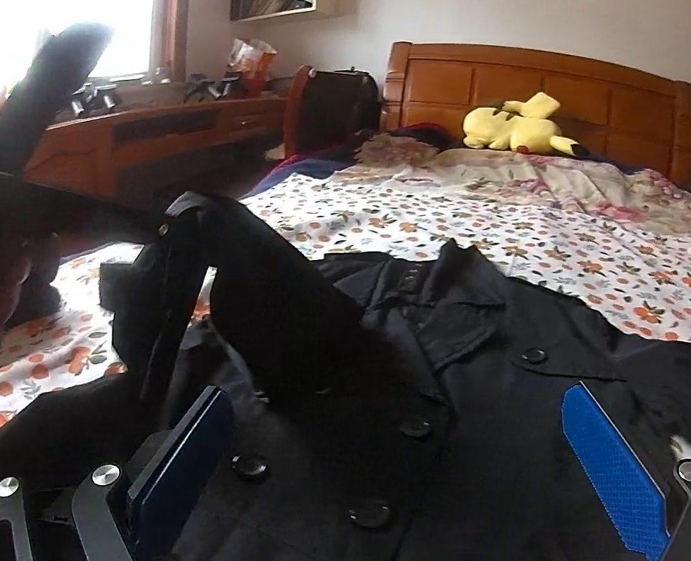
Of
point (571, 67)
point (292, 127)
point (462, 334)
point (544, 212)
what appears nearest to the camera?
point (462, 334)

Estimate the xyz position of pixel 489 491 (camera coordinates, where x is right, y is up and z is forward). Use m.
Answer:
(0.095, -0.147, 0.241)

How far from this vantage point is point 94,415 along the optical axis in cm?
26.9

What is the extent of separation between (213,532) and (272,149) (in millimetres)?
1857

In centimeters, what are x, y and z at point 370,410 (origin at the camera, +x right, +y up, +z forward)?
(1.9, -11.0, 33.3)

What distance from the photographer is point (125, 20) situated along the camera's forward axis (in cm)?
145.6

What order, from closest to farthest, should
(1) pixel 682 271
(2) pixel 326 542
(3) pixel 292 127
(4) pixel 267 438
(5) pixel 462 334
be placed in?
(2) pixel 326 542
(4) pixel 267 438
(5) pixel 462 334
(1) pixel 682 271
(3) pixel 292 127

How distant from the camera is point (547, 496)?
227 mm

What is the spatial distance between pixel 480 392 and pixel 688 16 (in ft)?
7.063

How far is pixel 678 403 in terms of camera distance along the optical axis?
0.871 feet

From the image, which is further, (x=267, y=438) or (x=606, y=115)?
(x=606, y=115)

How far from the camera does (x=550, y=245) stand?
70.2cm

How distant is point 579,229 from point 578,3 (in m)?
1.443

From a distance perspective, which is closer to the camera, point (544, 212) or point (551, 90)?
point (544, 212)

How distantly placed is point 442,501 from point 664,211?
1.278 meters

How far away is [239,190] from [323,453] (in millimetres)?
1286

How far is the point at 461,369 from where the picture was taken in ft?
1.244

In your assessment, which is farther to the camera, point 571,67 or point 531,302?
point 571,67

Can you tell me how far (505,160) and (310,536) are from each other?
1.489 metres

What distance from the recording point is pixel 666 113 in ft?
4.252

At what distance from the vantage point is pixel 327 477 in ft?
0.866

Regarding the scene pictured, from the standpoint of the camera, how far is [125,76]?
1.570 meters

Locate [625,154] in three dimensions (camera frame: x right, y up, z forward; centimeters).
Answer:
(122.7, 56.8, 142.2)
